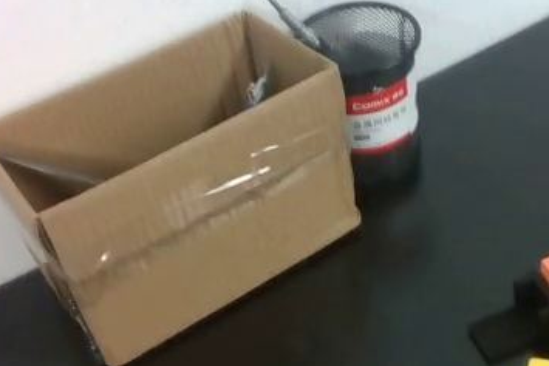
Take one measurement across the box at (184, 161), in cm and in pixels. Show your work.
Actual size ~ 18.5 cm
Edge pixels: (129, 62), (254, 287)
Size in pixels = sqrt((254 - 129)**2 + (287 - 62)**2) = 257 px
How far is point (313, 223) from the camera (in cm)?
66.2
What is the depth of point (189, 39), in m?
0.68
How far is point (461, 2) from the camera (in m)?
0.81
